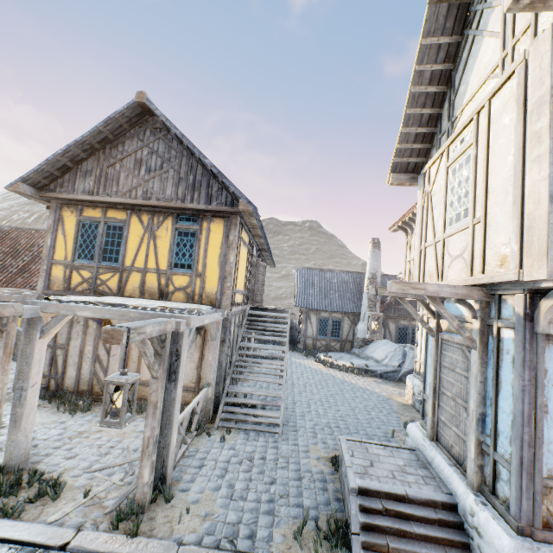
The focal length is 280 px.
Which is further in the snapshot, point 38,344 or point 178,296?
point 178,296

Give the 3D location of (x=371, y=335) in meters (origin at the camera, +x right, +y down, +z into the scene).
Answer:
(1.92, 1.20, 5.61)

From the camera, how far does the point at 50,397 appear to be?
8023 millimetres

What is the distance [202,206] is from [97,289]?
13.4ft

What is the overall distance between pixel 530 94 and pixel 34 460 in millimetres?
9893

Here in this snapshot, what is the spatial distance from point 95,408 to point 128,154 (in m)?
7.43

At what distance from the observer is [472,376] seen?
427cm

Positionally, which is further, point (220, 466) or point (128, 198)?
point (128, 198)

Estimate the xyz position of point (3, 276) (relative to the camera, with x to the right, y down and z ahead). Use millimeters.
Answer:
(-11307, 18, 11469)

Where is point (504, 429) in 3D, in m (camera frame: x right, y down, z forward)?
(3.04, 2.04, 3.70)

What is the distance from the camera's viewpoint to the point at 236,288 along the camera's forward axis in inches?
352

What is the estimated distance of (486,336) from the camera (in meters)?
4.18

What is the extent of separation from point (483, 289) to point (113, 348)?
8.73 meters

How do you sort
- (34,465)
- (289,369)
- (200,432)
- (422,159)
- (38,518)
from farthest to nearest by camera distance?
(289,369), (422,159), (200,432), (34,465), (38,518)

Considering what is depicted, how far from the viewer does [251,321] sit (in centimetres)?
1149

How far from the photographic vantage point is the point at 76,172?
27.6 feet

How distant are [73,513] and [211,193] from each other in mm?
7377

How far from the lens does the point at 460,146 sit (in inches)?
202

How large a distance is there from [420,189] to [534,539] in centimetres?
651

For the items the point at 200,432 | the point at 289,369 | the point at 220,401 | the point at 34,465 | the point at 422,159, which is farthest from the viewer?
the point at 289,369

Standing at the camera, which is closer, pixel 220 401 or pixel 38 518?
pixel 38 518

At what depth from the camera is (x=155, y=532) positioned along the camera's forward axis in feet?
13.1

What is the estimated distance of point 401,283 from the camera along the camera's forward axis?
434 cm
